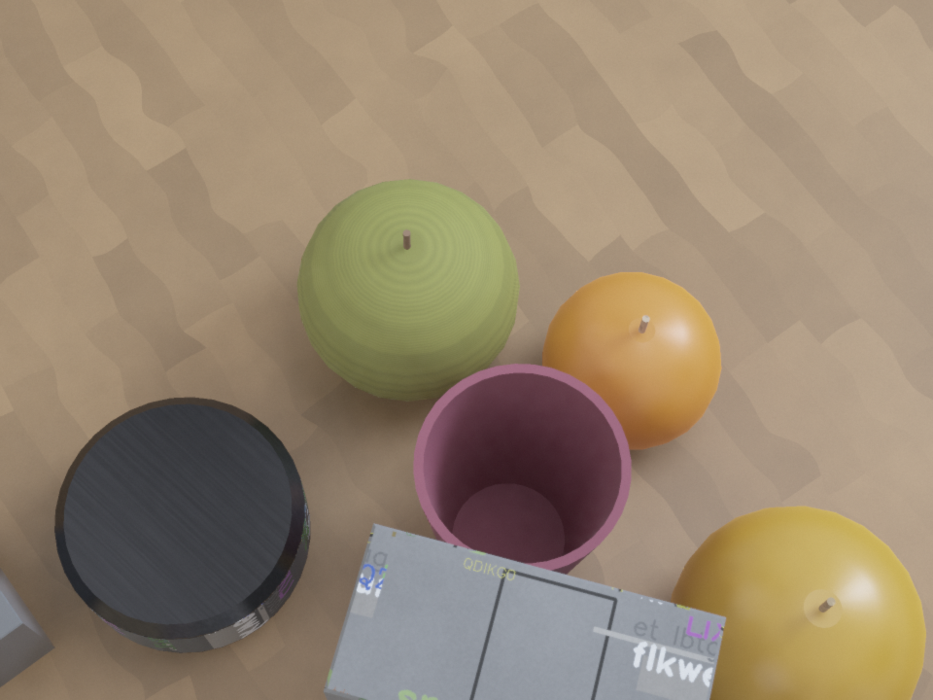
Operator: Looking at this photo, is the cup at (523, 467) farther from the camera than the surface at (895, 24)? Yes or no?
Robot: no
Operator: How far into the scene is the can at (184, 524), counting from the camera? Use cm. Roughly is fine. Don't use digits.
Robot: fifty centimetres
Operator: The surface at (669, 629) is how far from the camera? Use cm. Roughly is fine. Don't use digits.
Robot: thirty-five centimetres
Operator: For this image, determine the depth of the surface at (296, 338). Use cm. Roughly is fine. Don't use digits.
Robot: fifty-six centimetres
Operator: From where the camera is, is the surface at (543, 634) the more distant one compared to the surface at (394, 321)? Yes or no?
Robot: no
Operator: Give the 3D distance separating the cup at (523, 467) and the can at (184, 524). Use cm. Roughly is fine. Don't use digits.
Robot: twelve centimetres
